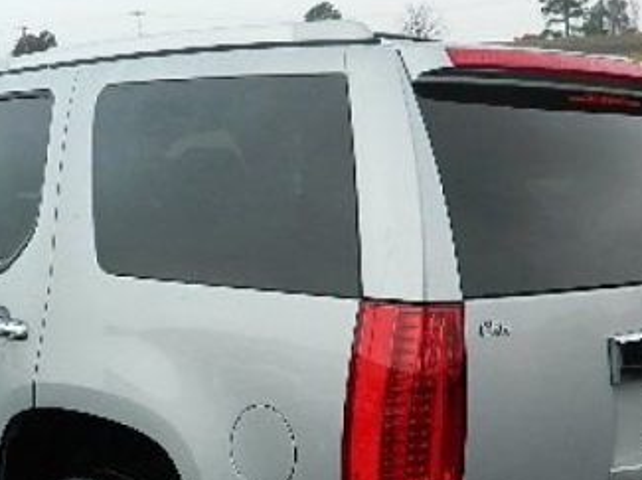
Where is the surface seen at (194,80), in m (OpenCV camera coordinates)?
(-0.34, -0.42, 3.27)

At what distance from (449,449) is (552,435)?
30 cm

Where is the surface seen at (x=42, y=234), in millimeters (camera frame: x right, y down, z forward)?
(-793, -17, 3467)

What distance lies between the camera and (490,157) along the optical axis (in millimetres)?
2928

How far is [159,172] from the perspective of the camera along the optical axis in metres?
3.28

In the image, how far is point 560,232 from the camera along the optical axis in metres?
2.98

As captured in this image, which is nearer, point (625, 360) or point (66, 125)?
point (625, 360)

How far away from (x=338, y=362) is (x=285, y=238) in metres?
0.38

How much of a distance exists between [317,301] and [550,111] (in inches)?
32.7

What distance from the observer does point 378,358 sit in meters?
2.63

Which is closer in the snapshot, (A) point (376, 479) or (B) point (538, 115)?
(A) point (376, 479)

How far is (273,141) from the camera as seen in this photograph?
3046mm

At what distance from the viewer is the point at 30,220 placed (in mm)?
3545

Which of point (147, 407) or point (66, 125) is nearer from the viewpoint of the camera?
point (147, 407)

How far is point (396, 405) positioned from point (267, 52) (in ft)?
3.33

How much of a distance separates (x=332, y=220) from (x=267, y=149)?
0.33m

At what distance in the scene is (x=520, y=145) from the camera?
3014 millimetres

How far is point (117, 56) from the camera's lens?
3510mm

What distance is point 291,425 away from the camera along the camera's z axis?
8.95 ft

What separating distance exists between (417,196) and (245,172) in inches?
21.5

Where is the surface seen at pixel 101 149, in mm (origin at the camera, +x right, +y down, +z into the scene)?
(-616, -254, 3442)
